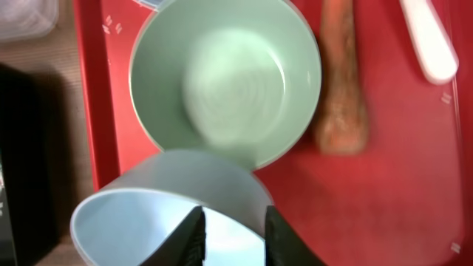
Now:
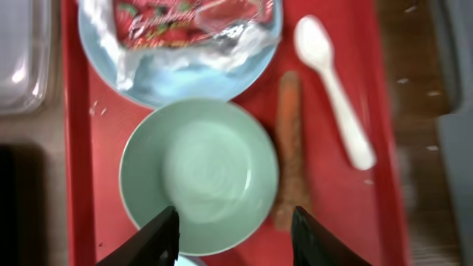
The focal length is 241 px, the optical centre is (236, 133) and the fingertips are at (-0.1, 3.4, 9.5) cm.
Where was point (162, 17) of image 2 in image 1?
out of view
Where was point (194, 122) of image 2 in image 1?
[215, 30]
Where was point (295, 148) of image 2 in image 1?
[348, 49]
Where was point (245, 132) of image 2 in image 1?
[281, 35]
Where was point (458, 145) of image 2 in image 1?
out of view
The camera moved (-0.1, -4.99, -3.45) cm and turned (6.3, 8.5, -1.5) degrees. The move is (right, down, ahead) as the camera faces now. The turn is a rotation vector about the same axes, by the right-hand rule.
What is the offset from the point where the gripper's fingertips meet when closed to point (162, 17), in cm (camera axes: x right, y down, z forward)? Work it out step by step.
Match in image 1: out of view, so can't triangulate
Depth by eye: about 19.6 cm
Right of the camera: about -6.1 cm
Down from the camera: about -9.6 cm
Offset = (right, down, depth) - fingertips = (-6.1, -9.6, 19.6) - (-0.1, 3.4, 9.5) = (-6.0, -13.0, 10.1) cm
Would closing now pinch that exact spot? no
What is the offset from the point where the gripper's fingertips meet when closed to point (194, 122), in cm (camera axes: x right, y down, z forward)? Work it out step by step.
Match in image 1: (215, 30)
Lens distortion: small
With the camera's turn undone = (215, 30) rotated by (-6.3, -8.5, 1.5) degrees = (182, 57)
Shift in y = 57 - 122 = -65 px
Pixels from centre = 57 - 133 = -76 px
Depth = (focal length * move down - pixels from centre * move ahead) / shift = (241 * (-4.99) - (-76) * (-3.45)) / (-65) = (-1202.59 - 262.2) / (-65) = -1464.79 / (-65) = 22.5 cm
Right of the camera = (x - centre x) * depth / focal length = (194 - 236) * 22.5 / 241 = -3.9 cm
Down from the camera = (y - centre y) * depth / focal length = (122 - 133) * 22.5 / 241 = -1.0 cm
Offset = (right, down, depth) - fingertips = (-3.9, -1.0, 22.5) - (-0.1, 3.4, 9.5) = (-3.8, -4.4, 13.0) cm
Would closing now pinch that exact spot? no
